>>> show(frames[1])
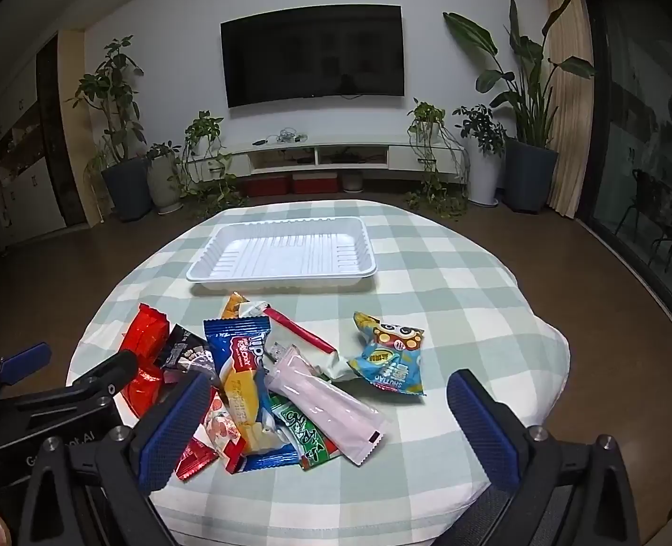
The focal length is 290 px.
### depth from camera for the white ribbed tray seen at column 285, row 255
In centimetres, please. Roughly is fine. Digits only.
49

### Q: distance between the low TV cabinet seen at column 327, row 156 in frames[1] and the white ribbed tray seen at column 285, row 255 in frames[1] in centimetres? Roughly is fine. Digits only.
175

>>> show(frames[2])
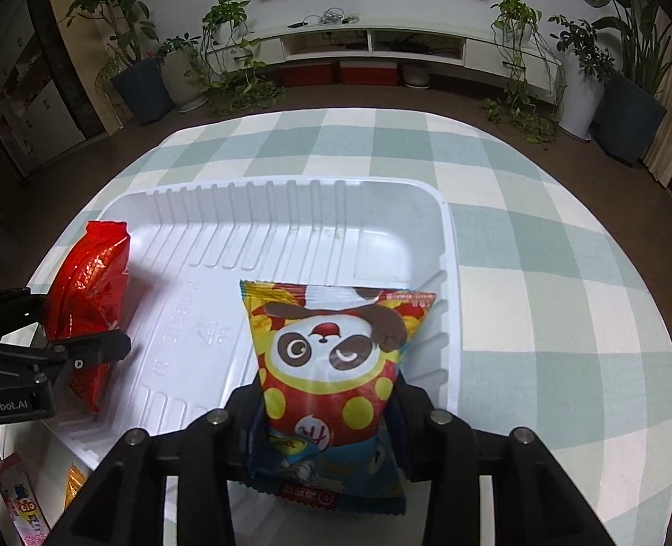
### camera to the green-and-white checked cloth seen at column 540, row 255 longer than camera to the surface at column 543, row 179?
Nope.

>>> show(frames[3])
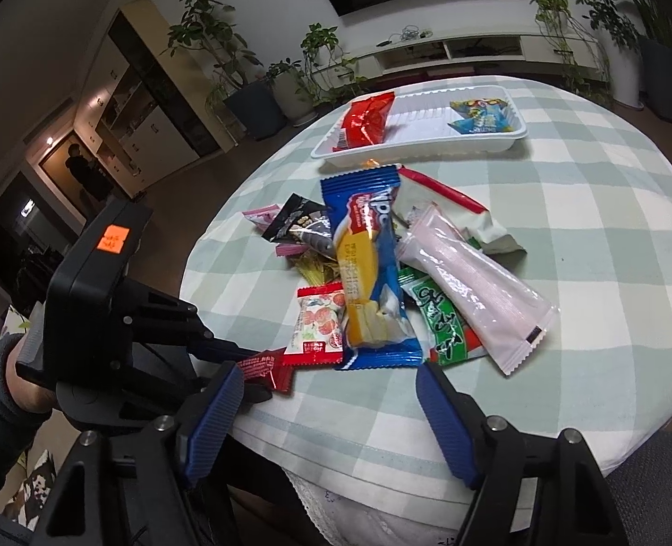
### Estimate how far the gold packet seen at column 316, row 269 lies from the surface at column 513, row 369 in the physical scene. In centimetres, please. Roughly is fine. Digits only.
18

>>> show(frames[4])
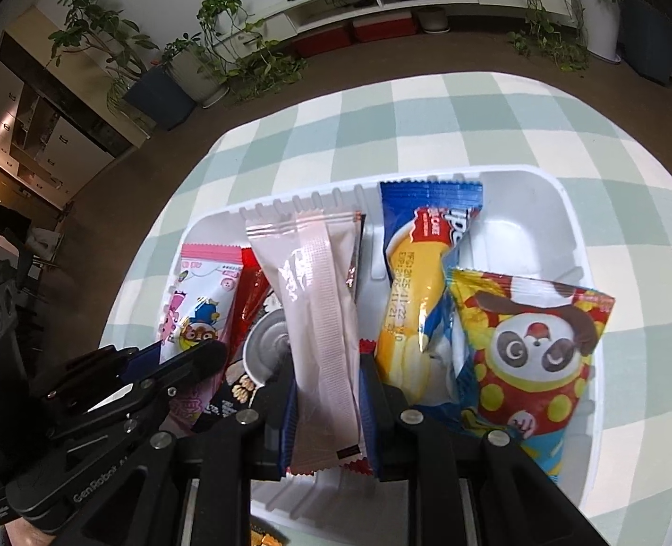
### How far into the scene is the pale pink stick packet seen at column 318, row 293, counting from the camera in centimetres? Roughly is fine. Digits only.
11

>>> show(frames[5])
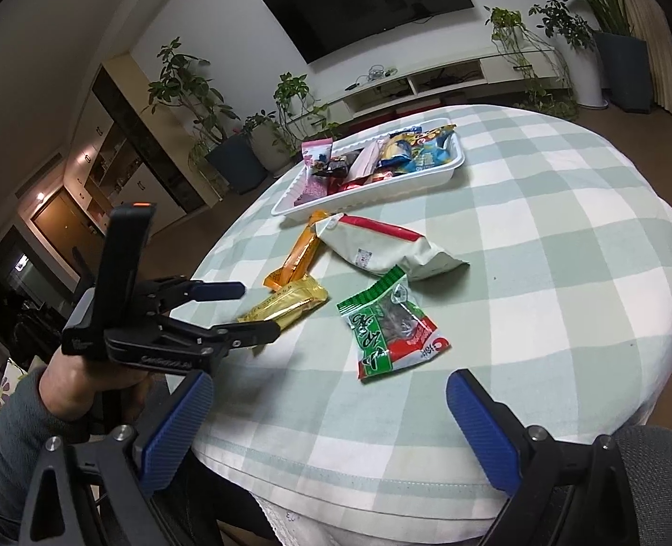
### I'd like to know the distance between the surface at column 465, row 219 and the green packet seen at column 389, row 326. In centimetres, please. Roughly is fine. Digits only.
13

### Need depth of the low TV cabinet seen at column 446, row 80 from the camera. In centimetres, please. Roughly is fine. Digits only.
155

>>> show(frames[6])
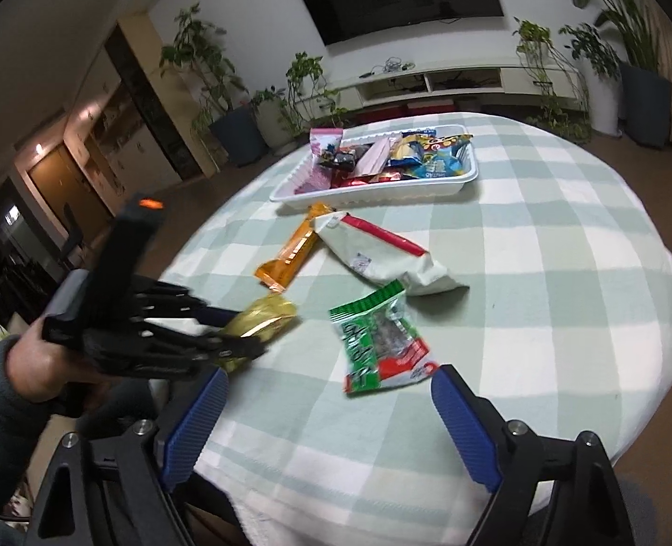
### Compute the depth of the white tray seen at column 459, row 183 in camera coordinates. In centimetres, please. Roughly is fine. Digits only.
29

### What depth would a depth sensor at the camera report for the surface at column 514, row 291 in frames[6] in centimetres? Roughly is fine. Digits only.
19

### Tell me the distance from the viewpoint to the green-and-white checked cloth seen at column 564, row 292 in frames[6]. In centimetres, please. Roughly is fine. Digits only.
17

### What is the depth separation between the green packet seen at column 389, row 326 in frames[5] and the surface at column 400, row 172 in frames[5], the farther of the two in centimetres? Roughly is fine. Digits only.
16

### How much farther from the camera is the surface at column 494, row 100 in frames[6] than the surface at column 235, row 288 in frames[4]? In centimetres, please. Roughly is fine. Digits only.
136

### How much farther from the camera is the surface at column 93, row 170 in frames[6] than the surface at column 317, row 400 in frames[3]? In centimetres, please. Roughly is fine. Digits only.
329

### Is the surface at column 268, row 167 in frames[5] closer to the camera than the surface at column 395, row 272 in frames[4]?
Nope.

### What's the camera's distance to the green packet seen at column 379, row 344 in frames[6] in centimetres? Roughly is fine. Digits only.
18

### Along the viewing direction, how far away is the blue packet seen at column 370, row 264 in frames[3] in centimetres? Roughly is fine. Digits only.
17

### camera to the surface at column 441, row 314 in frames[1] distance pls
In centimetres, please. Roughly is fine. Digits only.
35

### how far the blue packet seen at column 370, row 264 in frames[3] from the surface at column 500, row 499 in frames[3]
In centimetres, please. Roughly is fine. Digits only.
14

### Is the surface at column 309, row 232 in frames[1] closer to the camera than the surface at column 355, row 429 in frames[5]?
Nope.

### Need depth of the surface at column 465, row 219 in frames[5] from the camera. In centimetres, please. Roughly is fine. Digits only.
25

